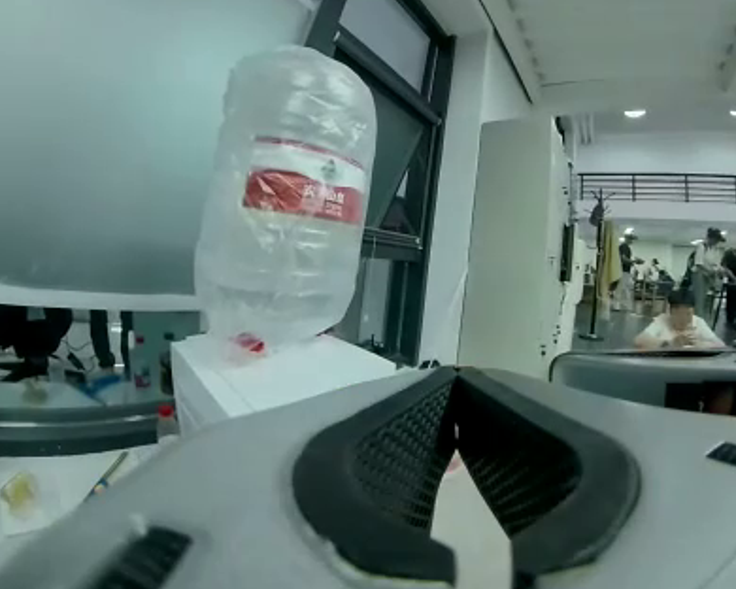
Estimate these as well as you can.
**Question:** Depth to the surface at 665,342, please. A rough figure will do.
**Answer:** Approximately 117 cm.

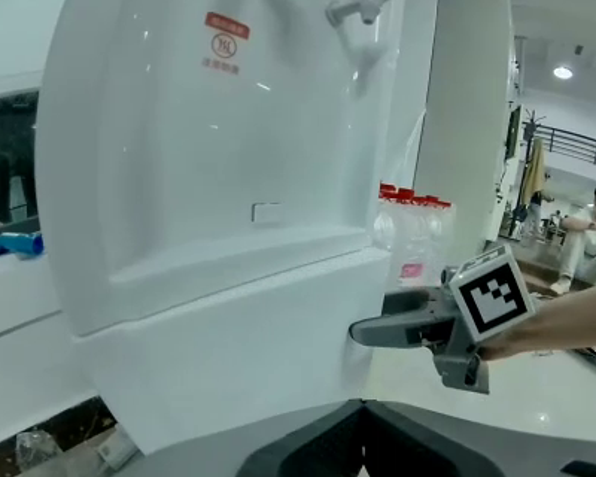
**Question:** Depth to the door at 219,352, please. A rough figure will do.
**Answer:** Approximately 14 cm.

